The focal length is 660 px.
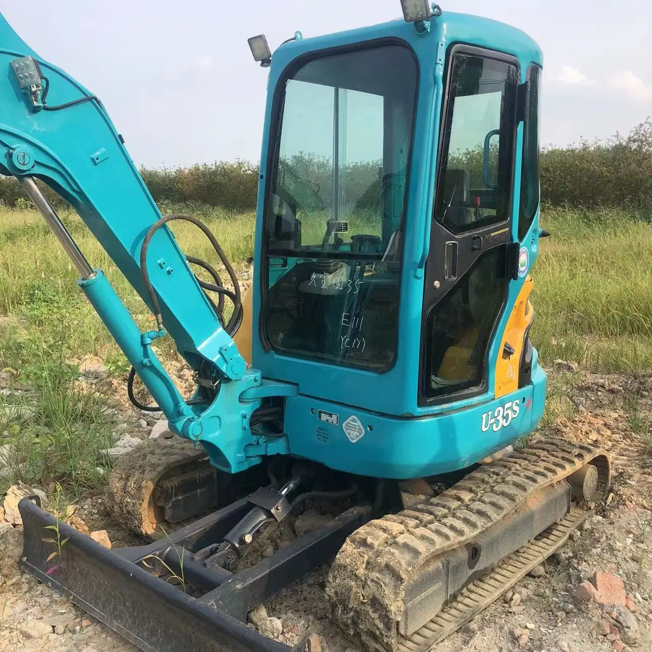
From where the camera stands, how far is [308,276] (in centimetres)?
315

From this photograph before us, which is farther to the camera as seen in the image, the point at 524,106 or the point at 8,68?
the point at 524,106

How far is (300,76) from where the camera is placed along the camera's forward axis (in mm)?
3129

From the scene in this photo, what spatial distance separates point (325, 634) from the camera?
8.82 feet

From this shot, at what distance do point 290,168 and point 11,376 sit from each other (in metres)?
3.66

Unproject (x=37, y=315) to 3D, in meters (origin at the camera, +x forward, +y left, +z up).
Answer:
(6.46, 2.84, 0.11)

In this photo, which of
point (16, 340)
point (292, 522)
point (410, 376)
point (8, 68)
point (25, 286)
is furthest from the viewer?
point (25, 286)

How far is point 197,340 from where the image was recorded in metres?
2.81

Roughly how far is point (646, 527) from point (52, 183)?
3331 mm

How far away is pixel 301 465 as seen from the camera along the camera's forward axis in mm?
3309

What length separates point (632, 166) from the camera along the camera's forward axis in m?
15.4

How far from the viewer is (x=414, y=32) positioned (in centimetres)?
263

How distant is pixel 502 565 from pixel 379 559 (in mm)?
944

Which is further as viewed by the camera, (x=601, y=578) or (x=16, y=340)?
(x=16, y=340)

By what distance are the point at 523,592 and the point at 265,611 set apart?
3.89 ft

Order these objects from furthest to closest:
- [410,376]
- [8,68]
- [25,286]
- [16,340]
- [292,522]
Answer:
[25,286], [16,340], [292,522], [410,376], [8,68]

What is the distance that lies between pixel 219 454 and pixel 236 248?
8.36m

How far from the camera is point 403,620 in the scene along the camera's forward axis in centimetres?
248

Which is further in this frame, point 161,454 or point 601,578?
point 161,454

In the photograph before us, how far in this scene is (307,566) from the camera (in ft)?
9.30

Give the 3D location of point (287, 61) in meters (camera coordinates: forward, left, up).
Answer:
(3.12, 0.18, 1.25)

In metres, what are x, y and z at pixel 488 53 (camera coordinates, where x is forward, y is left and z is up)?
(2.77, -0.69, 1.15)

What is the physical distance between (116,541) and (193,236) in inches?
395
